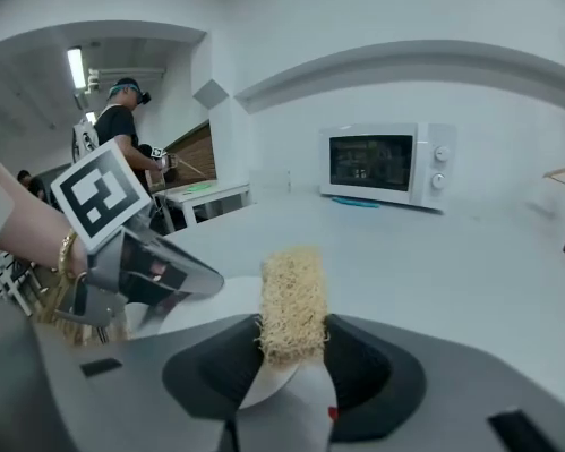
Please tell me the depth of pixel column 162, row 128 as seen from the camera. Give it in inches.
~98.0 in
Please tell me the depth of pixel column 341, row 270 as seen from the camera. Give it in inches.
~9.1 in
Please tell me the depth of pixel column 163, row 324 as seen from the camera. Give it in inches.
~5.9 in
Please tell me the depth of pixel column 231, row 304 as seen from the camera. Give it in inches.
~7.0 in
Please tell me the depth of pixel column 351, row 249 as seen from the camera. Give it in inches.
~11.0 in
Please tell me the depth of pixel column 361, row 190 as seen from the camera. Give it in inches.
~20.9 in
